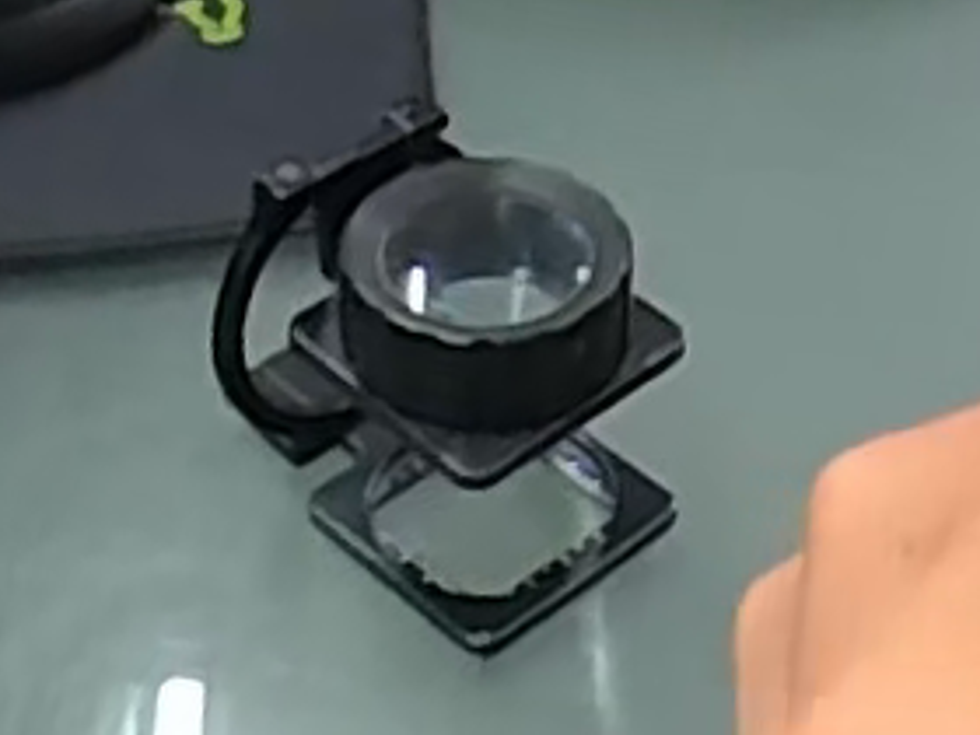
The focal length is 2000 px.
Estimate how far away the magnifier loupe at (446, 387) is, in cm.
28.3
